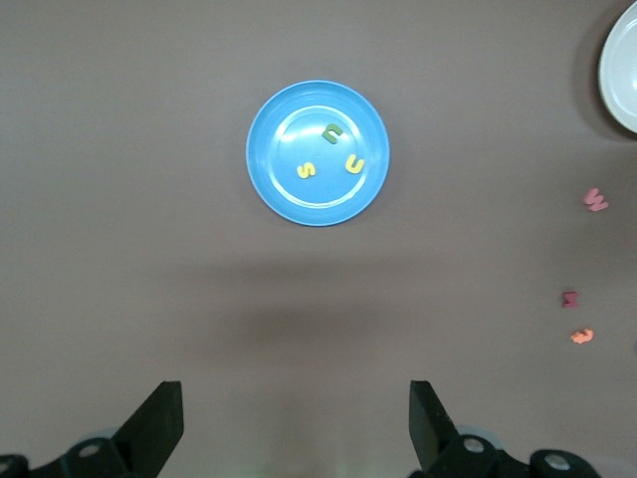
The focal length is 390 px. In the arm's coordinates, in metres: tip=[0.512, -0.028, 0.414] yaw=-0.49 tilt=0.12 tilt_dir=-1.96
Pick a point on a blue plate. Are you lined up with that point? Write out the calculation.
Blue plate: pixel (317, 149)
Going straight down, the gripper lands at: (310, 226)
Gap right in the picture ~ 0.012 m
Gap up in the picture ~ 0.109 m
Picture right, in the arm's axes = (cos(yaw), sin(yaw)) = (cos(-0.49), sin(-0.49)) = (0.882, -0.471)
Picture up, in the arm's axes = (-sin(yaw), cos(yaw)) = (0.471, 0.882)
Move = gap right * picture right + gap up * picture up = 0.012 * (0.882, -0.471) + 0.109 * (0.471, 0.882) = (0.062, 0.090) m
Target = tip + move = (0.512, -0.028) + (0.062, 0.090) = (0.574, 0.062) m
Length of the move = sqrt(0.062**2 + 0.090**2) = 0.109 m
Lined up (within 0.02 m)? 0.109 >= 0.02, so no
